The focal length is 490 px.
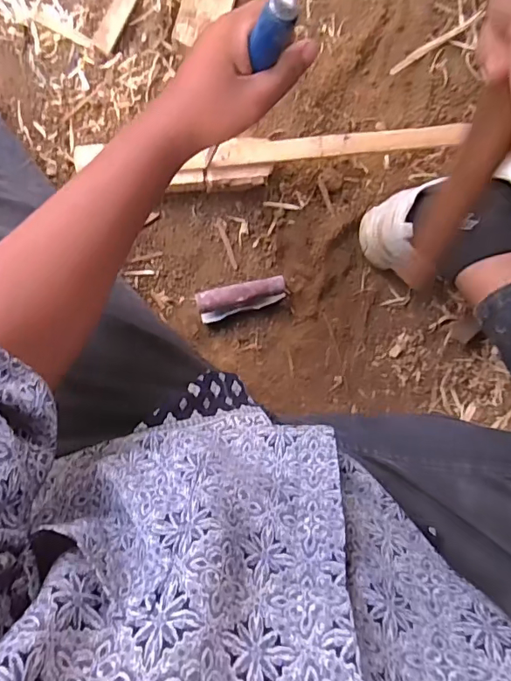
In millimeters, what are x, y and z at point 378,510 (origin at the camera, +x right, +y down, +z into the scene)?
(84, 117, 346)

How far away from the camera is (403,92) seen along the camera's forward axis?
59.4cm

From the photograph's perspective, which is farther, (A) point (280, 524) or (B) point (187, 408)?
(B) point (187, 408)

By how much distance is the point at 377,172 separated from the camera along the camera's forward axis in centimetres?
59.5

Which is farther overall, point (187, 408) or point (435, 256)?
point (435, 256)

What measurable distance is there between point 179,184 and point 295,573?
41.8 centimetres

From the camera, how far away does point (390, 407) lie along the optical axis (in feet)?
2.041

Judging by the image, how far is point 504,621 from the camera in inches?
10.33

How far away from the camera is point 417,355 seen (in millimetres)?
621

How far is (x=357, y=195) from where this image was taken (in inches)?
23.53

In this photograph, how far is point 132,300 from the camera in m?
0.439

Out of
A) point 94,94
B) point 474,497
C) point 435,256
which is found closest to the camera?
point 474,497

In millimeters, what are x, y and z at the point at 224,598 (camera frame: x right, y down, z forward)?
(-15, 118, 226)

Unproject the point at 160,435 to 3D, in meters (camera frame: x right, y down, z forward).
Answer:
(-0.070, 0.069, 0.351)

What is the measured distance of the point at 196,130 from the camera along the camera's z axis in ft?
1.173

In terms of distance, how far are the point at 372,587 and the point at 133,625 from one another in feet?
0.434

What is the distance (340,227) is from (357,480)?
340 millimetres

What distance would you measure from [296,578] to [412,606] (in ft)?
0.223

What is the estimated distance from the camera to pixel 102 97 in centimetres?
54.7

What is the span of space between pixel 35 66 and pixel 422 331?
0.564 metres

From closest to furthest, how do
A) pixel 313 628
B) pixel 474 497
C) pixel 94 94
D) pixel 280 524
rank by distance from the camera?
pixel 313 628 < pixel 280 524 < pixel 474 497 < pixel 94 94

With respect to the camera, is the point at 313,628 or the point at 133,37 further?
the point at 133,37

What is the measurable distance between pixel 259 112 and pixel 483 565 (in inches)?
14.45
